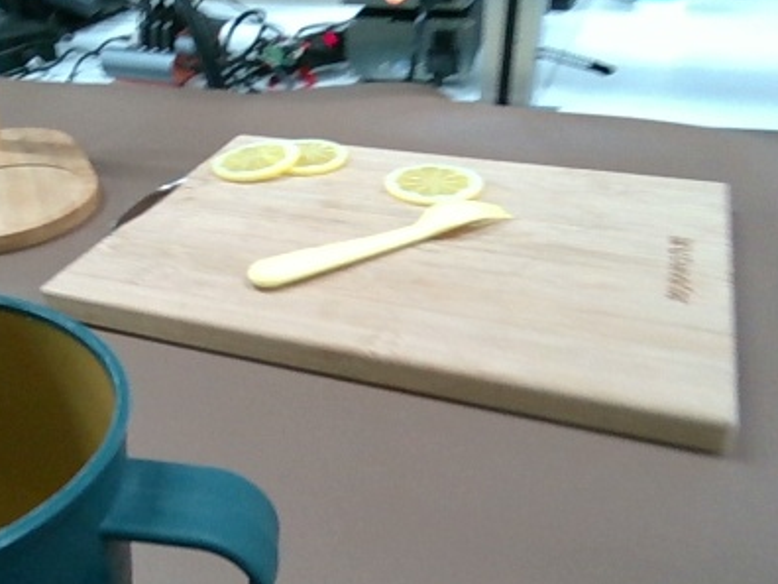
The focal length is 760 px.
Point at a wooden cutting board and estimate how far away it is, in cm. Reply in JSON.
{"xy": [582, 311], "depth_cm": 35.2}
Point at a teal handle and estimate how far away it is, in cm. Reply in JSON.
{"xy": [167, 504], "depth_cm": 11.9}
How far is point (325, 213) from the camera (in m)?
0.451
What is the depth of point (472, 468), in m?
0.298
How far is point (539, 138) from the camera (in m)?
0.533
